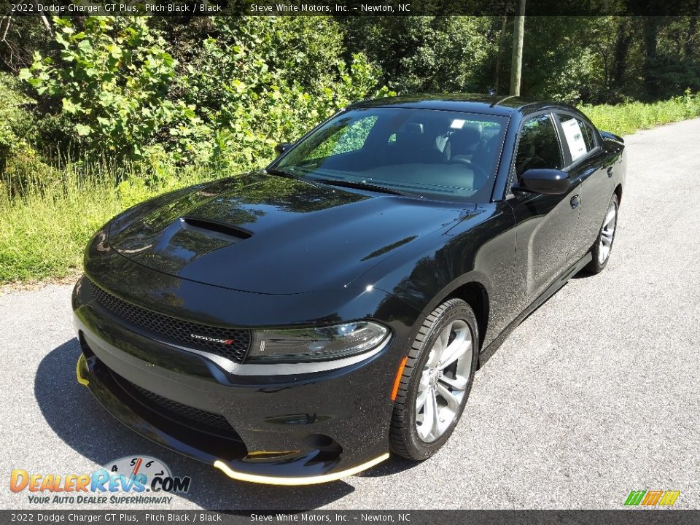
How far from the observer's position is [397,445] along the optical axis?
7.80 feet

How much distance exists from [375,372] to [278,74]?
7.56m

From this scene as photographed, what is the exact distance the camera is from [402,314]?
224 centimetres

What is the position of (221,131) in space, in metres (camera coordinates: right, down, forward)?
(-1.74, -1.77, 7.46)

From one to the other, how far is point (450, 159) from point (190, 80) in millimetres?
6900

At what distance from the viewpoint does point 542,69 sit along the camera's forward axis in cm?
3259

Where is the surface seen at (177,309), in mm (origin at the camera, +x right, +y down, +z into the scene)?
(-673, 184, 2152)

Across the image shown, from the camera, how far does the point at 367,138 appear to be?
12.4ft

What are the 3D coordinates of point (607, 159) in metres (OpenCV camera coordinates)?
(2.23, -0.89, 4.77)

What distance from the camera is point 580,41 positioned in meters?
36.7

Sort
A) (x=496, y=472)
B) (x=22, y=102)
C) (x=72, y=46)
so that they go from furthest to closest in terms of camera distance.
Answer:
(x=22, y=102)
(x=72, y=46)
(x=496, y=472)

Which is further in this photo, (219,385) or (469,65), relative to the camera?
(469,65)

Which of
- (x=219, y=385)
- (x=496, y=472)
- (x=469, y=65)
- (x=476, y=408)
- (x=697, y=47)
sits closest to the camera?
(x=219, y=385)

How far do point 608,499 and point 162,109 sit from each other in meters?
6.38

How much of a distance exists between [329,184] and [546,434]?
184 centimetres

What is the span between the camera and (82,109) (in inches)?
256

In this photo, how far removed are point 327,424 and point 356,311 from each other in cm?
44

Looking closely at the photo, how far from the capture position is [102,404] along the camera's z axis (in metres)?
2.55

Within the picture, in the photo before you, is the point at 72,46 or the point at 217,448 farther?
the point at 72,46

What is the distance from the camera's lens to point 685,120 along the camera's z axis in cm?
2172

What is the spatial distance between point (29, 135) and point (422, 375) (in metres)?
12.7

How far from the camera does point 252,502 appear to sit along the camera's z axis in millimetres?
2320

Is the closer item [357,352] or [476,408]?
[357,352]
